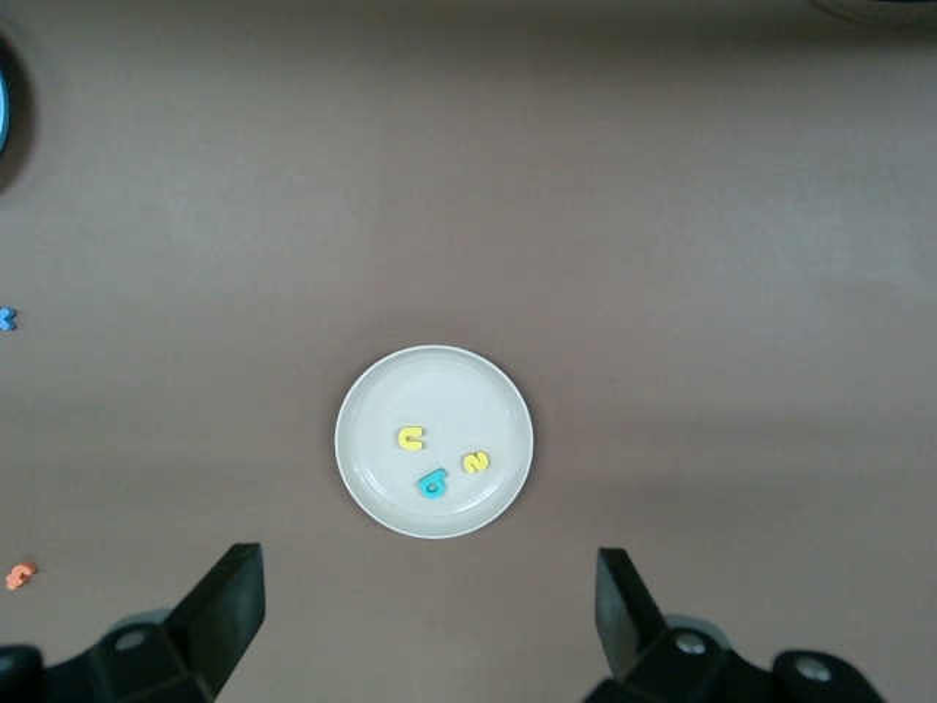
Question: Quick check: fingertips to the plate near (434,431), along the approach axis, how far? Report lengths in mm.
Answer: 417 millimetres forward.

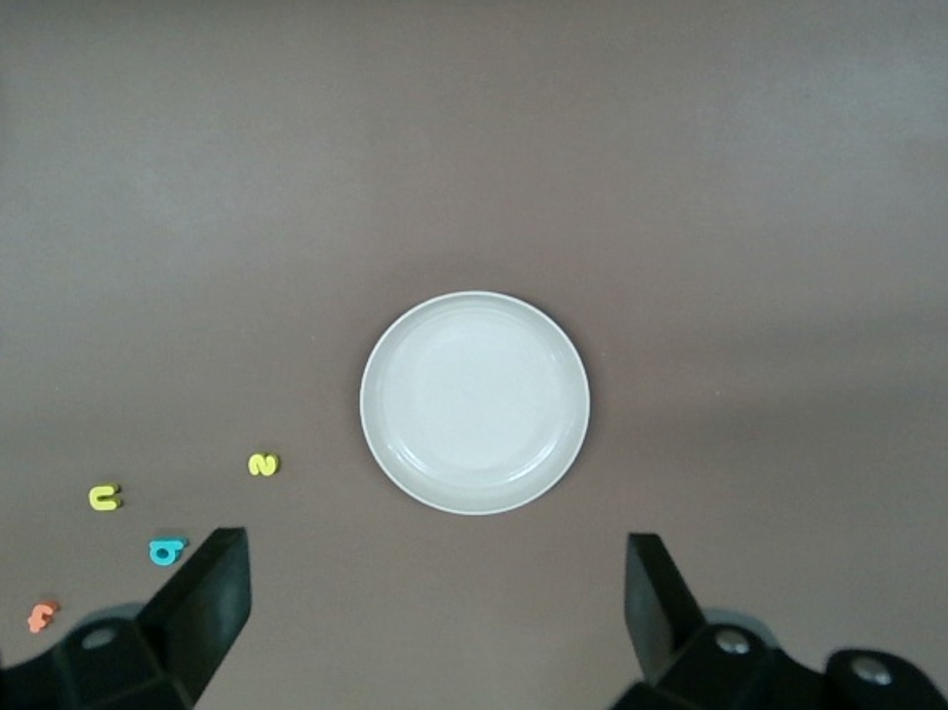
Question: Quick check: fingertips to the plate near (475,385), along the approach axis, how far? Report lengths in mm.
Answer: 407 millimetres forward.

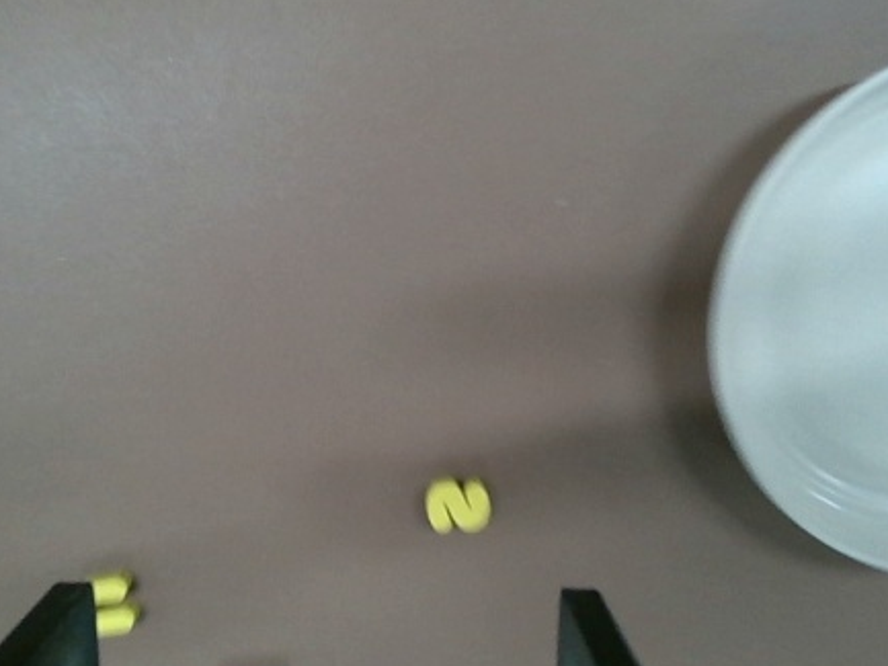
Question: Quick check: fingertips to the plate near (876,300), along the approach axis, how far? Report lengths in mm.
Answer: 143 millimetres forward.

